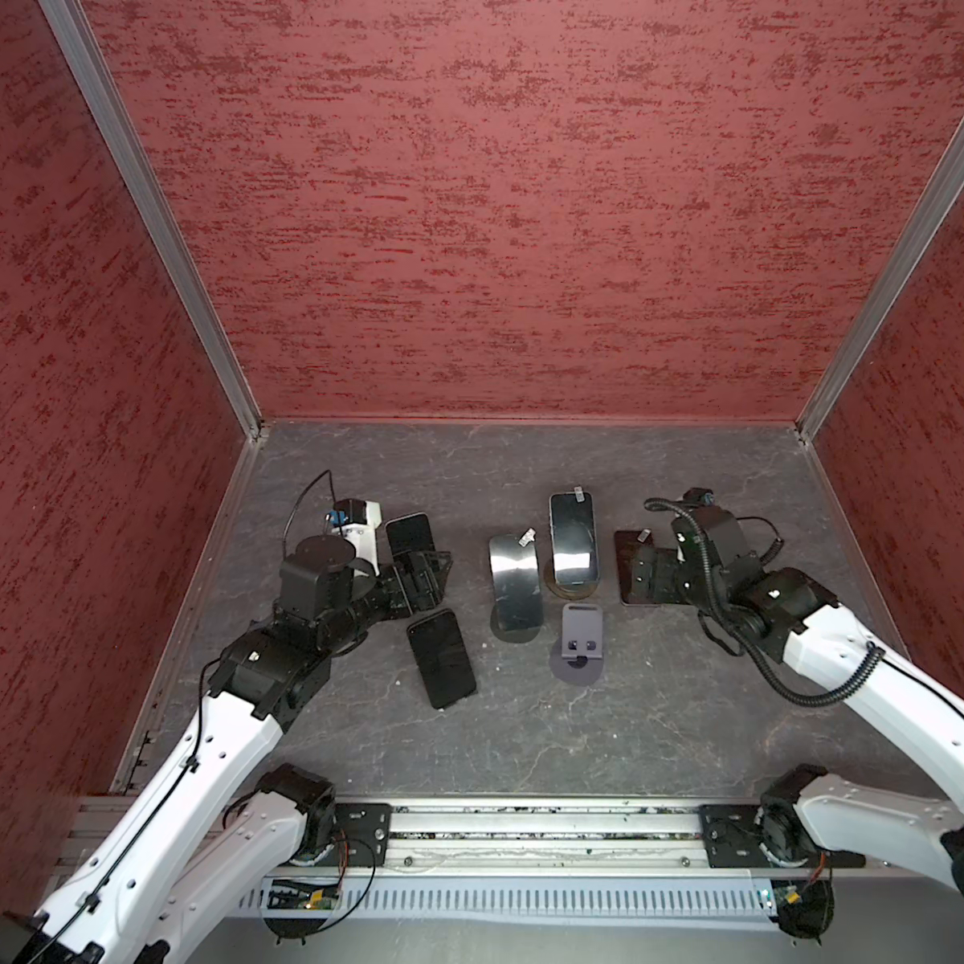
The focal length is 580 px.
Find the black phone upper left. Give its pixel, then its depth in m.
(404, 535), 0.912 m
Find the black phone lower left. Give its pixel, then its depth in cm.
(440, 639), 81.7 cm
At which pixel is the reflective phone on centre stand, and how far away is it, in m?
(517, 615), 0.885 m
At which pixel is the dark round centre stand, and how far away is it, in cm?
(518, 636), 92.4 cm
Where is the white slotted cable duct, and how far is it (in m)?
(312, 903), 0.727 m
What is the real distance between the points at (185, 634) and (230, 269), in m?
0.622
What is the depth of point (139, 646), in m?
0.908
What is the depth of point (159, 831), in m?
0.432
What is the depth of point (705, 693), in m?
0.883
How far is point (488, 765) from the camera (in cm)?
81.3
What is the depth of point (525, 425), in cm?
124.0
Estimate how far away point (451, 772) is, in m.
0.811
